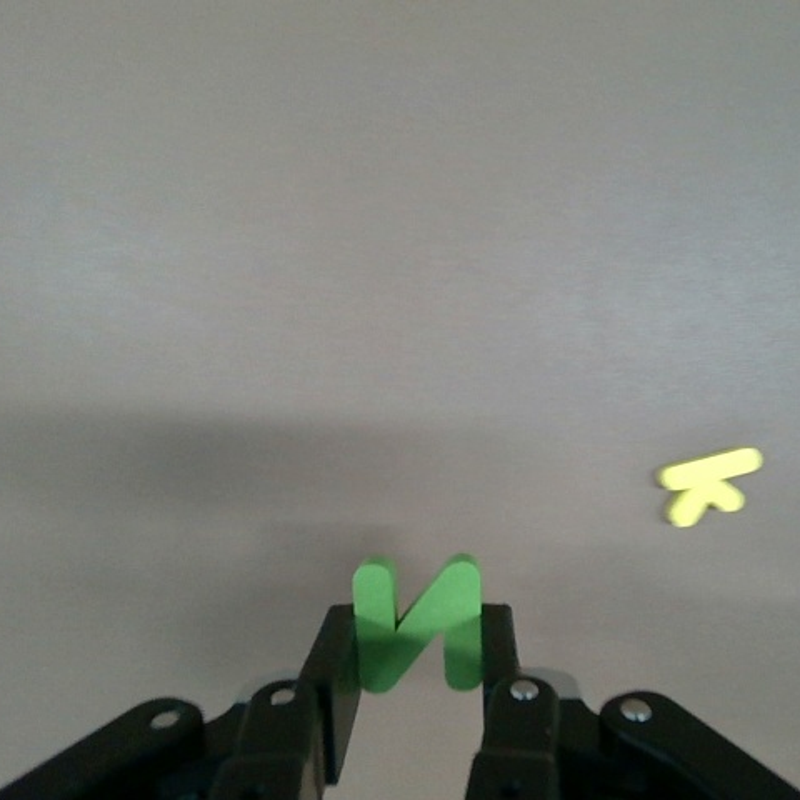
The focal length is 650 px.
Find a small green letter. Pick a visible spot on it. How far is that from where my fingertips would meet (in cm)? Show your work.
Where the fingertips would meet: pixel (419, 637), depth ~ 16.4 cm
Small green letter: pixel (445, 609), depth ~ 14.8 cm
Ahead = object depth - fingertip depth = 14.8 - 16.4 = -1.6 cm
Right of the fingertips ~ 0.7 cm
Down from the fingertips ~ -1.2 cm
Distance = sqrt(ahead**2 + right**2 + down**2) = sqrt((-1.6)**2 + 0.7**2 + (-1.2)**2) = 2.1 cm
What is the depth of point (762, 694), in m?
0.237
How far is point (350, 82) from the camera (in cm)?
23.3
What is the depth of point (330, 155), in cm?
23.3
